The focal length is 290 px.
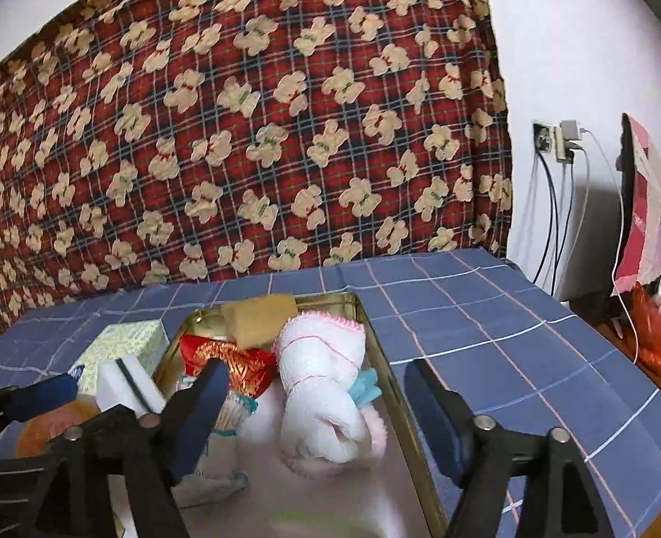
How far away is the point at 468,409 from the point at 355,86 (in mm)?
519

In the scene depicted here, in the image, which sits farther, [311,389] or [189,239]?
[189,239]

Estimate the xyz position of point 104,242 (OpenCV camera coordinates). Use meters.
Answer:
(-0.448, -0.060, 0.447)

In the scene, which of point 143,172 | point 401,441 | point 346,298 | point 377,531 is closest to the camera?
point 377,531

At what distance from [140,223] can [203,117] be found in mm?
227

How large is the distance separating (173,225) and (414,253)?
0.470 metres

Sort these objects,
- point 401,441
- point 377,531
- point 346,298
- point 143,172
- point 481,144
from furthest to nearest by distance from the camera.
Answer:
point 481,144 > point 143,172 > point 346,298 > point 401,441 > point 377,531

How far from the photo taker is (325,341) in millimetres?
188

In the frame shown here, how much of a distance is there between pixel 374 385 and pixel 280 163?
0.402 m

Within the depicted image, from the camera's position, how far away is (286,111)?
0.437m

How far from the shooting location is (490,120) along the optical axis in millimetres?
452

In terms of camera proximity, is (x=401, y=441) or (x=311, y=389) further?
(x=401, y=441)

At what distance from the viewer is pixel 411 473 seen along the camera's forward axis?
154 mm

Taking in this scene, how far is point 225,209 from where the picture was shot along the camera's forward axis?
48.4 centimetres

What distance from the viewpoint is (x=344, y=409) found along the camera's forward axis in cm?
13.8

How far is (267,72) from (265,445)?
1.714 ft

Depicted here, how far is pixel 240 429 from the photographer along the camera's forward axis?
203mm

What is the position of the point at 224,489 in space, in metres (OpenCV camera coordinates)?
(-0.066, 0.139, 0.134)

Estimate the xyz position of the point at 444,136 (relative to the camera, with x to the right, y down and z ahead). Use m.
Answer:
(0.224, -0.259, 0.491)

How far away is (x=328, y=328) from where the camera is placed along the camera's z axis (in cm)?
19.9

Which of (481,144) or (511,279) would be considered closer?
(511,279)

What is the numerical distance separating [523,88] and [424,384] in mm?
746

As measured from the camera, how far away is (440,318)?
1.158ft
